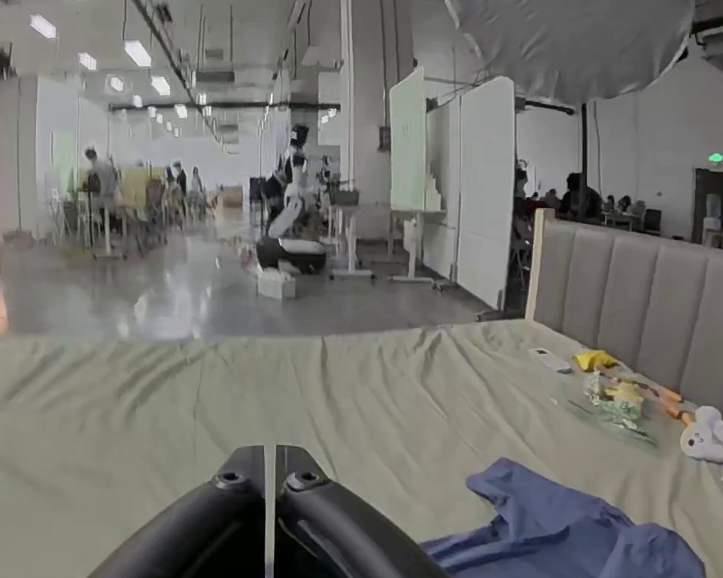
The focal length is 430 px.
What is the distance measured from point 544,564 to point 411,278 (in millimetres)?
3795

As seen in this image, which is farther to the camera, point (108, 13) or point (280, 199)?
point (108, 13)

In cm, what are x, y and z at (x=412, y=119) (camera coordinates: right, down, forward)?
(58.3, -173.9, 425.1)

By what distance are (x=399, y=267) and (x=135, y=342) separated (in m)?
4.007

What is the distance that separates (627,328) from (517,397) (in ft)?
1.375

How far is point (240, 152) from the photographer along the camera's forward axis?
7142mm

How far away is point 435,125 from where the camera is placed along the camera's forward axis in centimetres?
426.1

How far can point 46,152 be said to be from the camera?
17.811ft

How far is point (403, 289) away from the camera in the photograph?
3.921m

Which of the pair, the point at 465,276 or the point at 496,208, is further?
the point at 465,276

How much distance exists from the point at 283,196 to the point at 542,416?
4.147m

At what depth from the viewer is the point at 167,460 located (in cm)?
59.4

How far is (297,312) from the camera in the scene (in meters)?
3.092

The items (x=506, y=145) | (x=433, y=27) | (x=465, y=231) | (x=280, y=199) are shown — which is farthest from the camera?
(x=433, y=27)

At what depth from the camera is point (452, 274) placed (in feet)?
13.111

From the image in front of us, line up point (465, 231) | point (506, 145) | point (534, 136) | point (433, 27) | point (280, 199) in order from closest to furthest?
point (506, 145) → point (465, 231) → point (280, 199) → point (433, 27) → point (534, 136)

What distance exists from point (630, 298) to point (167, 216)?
21.702 feet

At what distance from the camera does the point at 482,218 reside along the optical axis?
11.080 feet

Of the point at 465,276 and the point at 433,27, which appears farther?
the point at 433,27

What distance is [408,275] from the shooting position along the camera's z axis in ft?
14.027

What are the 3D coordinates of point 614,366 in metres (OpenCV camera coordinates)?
(0.688, 0.210, 1.038)

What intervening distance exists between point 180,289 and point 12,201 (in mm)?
4504

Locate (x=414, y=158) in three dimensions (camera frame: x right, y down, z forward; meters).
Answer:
(0.572, -1.301, 4.224)
